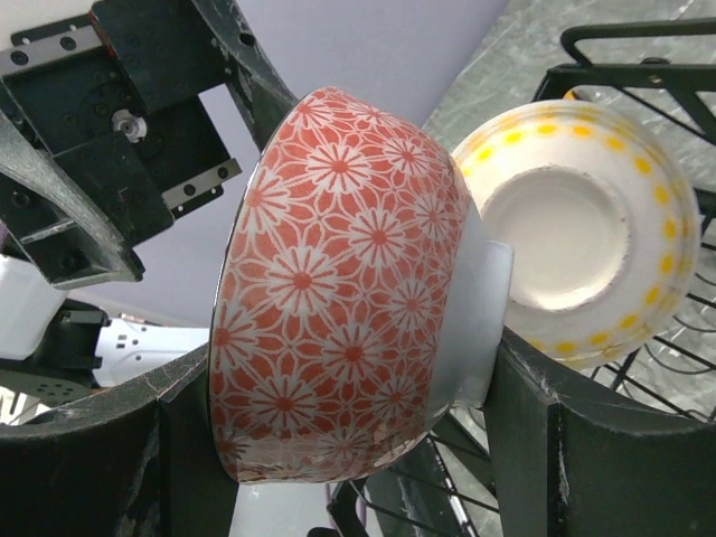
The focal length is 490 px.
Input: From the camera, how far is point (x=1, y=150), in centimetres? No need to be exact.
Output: 18 cm.
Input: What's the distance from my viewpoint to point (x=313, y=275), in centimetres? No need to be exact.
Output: 10 cm.
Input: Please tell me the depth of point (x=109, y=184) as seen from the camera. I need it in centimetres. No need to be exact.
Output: 23 cm.
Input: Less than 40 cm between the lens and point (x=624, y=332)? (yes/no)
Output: Yes.
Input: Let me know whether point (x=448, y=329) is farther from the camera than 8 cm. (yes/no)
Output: Yes.
